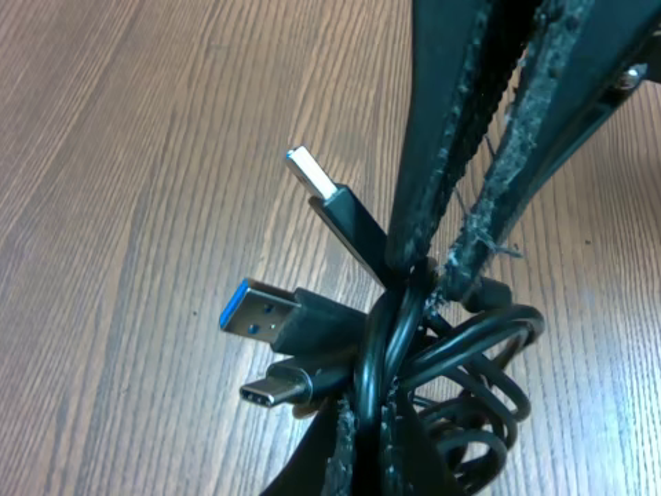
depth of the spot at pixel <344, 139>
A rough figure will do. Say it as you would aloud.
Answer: Forty-one centimetres.
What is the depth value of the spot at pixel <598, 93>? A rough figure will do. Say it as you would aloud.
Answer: Seven centimetres.
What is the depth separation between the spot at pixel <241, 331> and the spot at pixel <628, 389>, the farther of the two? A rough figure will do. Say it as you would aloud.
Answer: Twenty centimetres.
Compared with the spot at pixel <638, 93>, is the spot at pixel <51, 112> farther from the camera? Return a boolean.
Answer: True
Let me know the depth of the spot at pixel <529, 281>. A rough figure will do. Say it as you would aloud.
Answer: Thirty-three centimetres.
